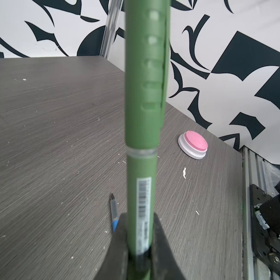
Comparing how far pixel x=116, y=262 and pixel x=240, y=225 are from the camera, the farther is pixel x=240, y=225.
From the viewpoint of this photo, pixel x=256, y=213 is 36 cm away.
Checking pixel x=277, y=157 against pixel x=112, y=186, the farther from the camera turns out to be pixel x=277, y=157.
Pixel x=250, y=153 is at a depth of 60 cm.
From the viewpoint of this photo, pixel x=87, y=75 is 53 cm away.
